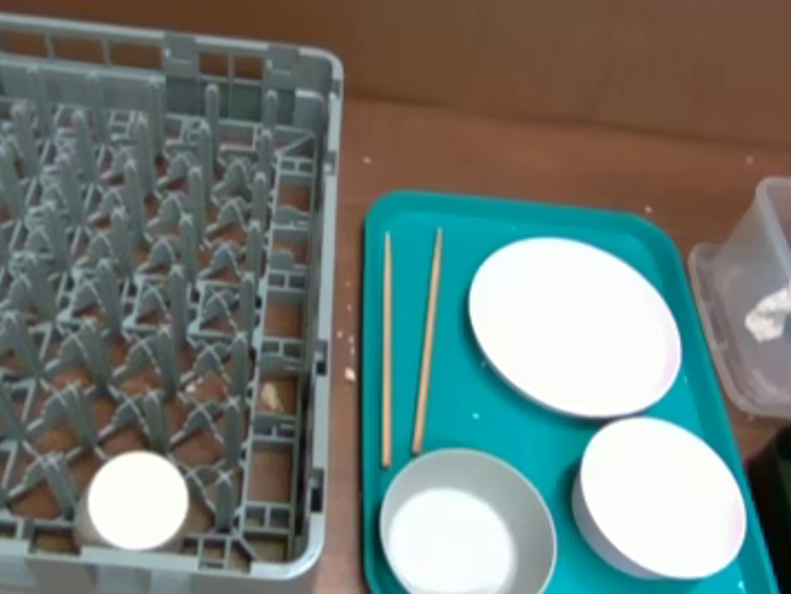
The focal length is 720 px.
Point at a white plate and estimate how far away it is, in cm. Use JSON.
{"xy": [570, 315], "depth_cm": 64.1}
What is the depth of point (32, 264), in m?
0.584
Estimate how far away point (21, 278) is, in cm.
58.1
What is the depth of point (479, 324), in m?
0.614
